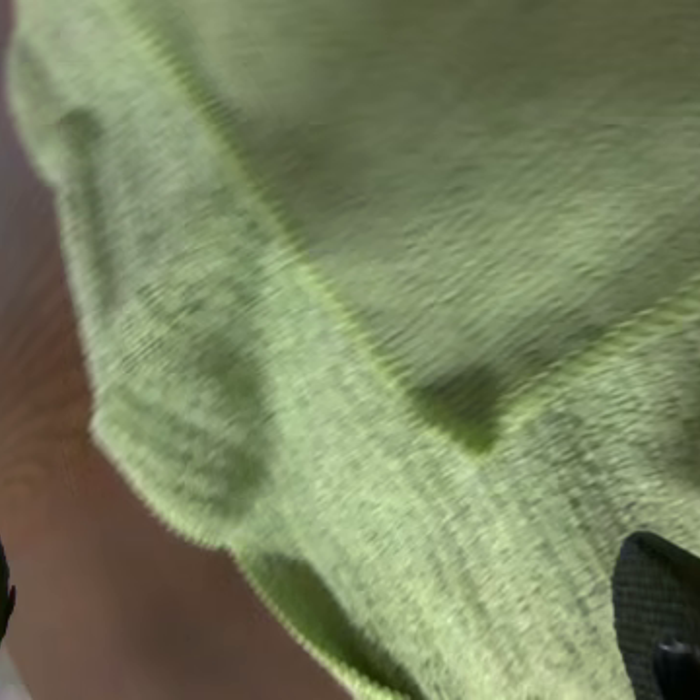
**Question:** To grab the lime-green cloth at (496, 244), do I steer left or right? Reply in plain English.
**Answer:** Relative to the end effector, the lime-green cloth at (496, 244) falls on the right.

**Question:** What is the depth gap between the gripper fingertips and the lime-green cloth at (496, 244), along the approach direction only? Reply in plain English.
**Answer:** The gripper's remaining advance to be level with the lime-green cloth at (496, 244) is 3.8 centimeters.

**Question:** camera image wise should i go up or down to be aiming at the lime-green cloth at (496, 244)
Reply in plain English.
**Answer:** In image space, the end effector points at the lime-green cloth at (496, 244) after moving up.

